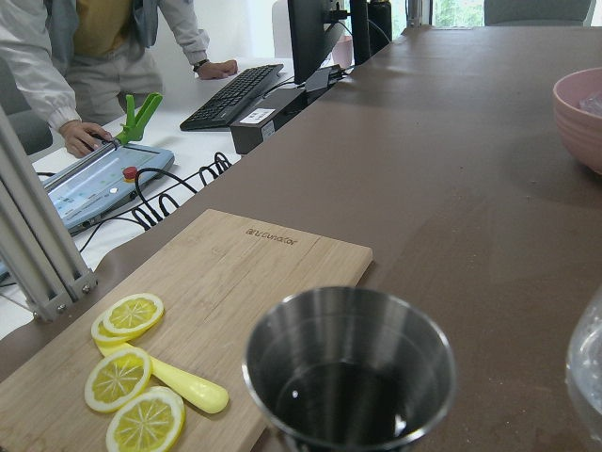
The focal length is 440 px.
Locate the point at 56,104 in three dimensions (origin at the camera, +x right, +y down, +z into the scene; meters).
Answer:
(-0.648, -0.330, 1.156)

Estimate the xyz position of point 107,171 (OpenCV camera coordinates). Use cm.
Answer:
(-41.4, -12.1, 93.4)

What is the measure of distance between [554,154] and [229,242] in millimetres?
463

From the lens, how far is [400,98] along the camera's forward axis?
854 millimetres

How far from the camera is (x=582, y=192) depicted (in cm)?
52.9

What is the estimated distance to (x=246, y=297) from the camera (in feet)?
1.451

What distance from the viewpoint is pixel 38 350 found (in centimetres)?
44.1

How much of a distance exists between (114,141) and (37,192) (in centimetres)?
60.6

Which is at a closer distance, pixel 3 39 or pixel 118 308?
pixel 118 308

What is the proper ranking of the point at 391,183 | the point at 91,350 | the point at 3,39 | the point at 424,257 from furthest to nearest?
the point at 3,39 → the point at 391,183 → the point at 424,257 → the point at 91,350

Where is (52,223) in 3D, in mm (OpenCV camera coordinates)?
(-257, -5, 451)

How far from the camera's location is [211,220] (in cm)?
56.6

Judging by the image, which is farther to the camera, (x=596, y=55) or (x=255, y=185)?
(x=596, y=55)

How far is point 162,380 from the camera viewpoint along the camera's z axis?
368 millimetres

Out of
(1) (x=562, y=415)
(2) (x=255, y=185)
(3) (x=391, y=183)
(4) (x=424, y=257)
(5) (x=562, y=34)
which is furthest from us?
(5) (x=562, y=34)

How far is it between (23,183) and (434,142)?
55.3cm

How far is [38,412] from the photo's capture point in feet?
1.200

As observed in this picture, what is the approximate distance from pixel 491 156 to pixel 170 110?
971mm

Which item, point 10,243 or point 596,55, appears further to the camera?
point 596,55

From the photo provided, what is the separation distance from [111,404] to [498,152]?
58.0 centimetres

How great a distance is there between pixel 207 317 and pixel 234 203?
0.230 m

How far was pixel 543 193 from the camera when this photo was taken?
53.9cm

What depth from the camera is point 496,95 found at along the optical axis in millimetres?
802
